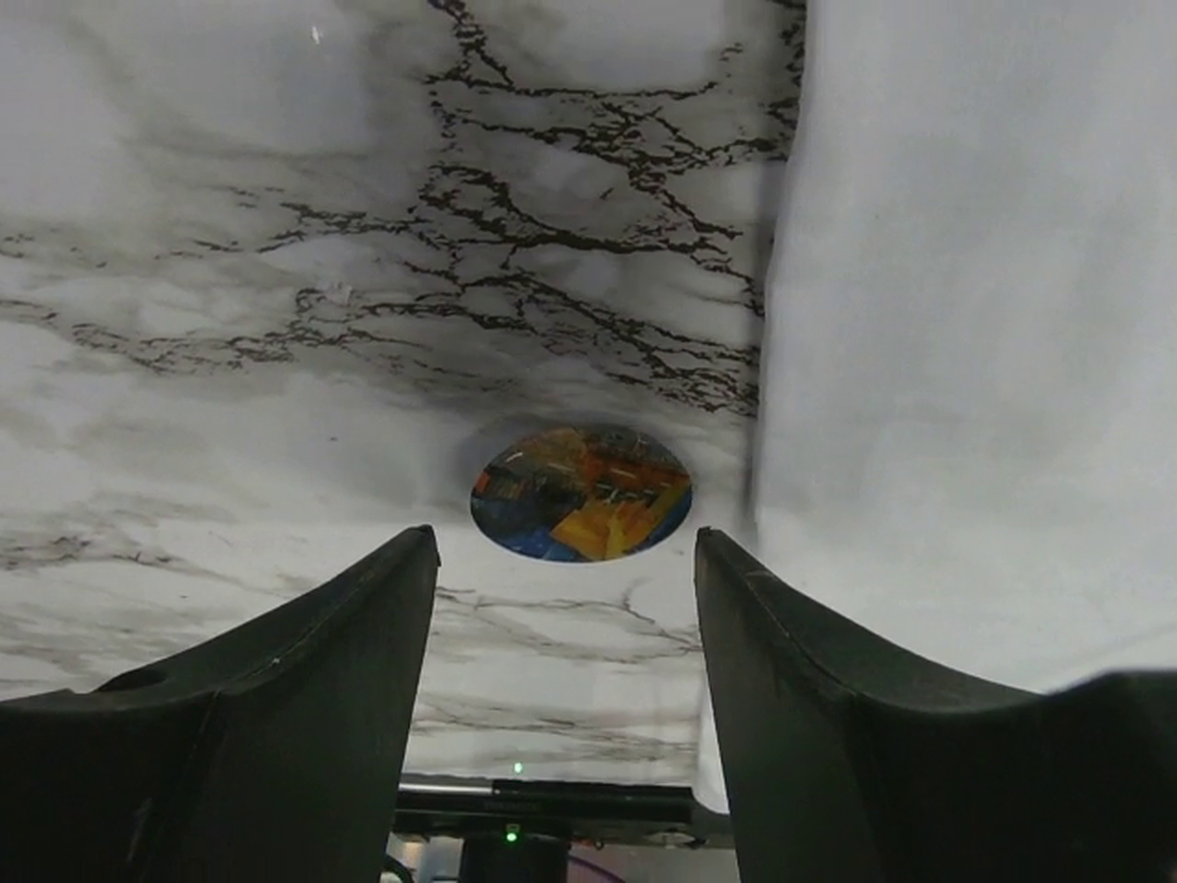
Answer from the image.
The brooch is approximately 0.043 m in width.
The real-world distance between the shirt at (975, 332) and the brooch at (583, 493) is approximately 0.072 m.
